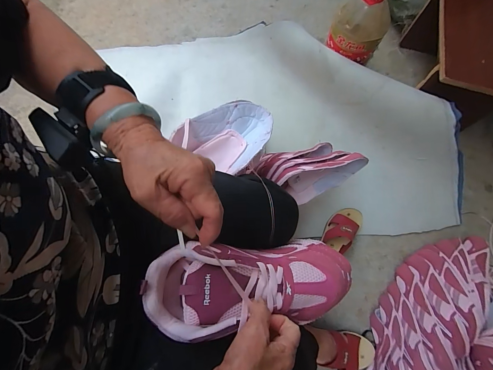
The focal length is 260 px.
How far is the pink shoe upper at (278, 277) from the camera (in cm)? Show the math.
Edge pixels: (140, 292), (348, 290)
Actual size ≈ 26.7 cm
Apparent size = sqrt((348 - 140)^2 + (292 - 290)^2) = 208 px
Depth = focal length * actual size / apparent size = 260 * 26.7 / 208 = 33.4 cm
